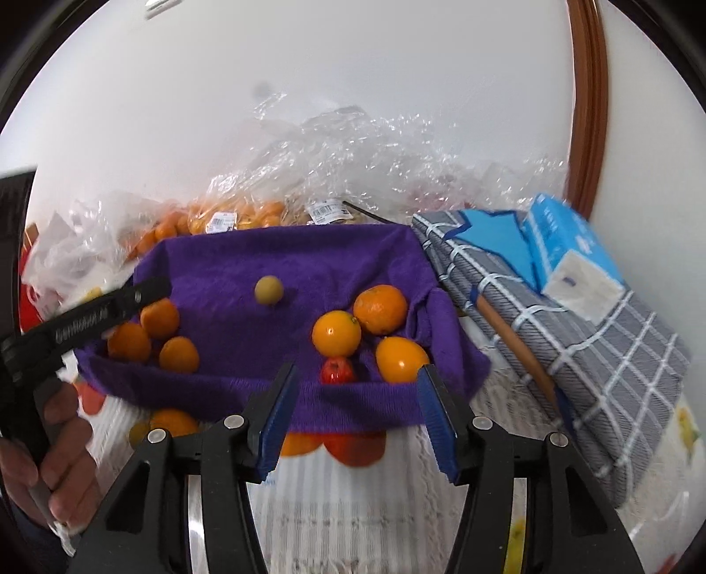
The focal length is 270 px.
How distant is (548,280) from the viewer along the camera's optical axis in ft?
0.66

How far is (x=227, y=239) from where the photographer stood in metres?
0.30

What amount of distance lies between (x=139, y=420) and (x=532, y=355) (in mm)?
300

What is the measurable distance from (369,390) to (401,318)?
71mm

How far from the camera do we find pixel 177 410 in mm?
135

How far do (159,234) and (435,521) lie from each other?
19.52 inches

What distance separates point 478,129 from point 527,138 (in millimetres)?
107

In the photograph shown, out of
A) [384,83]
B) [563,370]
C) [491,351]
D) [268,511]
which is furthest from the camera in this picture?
[384,83]

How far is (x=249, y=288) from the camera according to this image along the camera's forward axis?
262 millimetres

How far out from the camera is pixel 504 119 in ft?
1.14

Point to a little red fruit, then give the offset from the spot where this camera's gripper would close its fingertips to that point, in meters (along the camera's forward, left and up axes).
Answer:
[336, 370], offset (0.037, 0.015, -0.007)

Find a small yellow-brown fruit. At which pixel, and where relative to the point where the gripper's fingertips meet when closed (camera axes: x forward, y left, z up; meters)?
(268, 289), offset (0.099, 0.080, 0.046)

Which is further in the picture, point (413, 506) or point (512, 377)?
point (512, 377)

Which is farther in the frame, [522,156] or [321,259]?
[522,156]

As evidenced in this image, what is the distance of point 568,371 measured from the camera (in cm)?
13.1

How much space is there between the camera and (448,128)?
367 millimetres

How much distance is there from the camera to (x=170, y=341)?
16.8cm

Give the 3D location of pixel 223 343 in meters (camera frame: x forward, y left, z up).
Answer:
(0.206, 0.113, -0.036)

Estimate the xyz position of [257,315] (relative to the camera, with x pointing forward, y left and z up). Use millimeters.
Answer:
(231, 90, -13)
